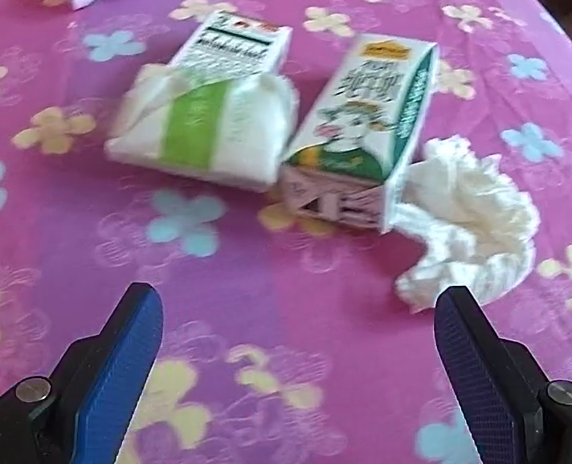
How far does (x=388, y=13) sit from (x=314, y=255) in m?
0.233

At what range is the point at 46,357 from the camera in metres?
0.182

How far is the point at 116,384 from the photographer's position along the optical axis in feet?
0.296

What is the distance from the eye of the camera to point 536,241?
0.804ft

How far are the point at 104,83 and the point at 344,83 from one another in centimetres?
14.3

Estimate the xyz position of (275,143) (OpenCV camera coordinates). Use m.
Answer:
(-0.005, -0.038, 0.208)

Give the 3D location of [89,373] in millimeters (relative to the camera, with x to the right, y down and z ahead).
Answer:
(-36, 27, 84)

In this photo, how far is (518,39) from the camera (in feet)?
1.204

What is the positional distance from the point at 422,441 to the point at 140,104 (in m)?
0.185

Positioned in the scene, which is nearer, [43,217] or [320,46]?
[43,217]

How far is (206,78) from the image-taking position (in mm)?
216

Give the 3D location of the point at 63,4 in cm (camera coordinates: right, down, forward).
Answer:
(-17.0, -16.7, 31.8)

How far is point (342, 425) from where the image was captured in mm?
183

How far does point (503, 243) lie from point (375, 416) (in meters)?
0.098

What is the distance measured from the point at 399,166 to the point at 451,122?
0.363 feet

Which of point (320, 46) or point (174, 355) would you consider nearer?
point (174, 355)

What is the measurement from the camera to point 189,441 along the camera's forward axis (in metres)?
0.173

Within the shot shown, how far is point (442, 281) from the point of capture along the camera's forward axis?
20.3 centimetres

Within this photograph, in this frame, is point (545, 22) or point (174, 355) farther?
point (545, 22)

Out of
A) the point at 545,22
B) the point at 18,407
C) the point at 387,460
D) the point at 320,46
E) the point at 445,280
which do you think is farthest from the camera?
the point at 545,22

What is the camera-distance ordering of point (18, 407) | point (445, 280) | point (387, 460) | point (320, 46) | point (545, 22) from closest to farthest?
point (18, 407) → point (387, 460) → point (445, 280) → point (320, 46) → point (545, 22)

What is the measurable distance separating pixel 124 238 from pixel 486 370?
174 mm

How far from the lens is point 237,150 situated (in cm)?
20.5
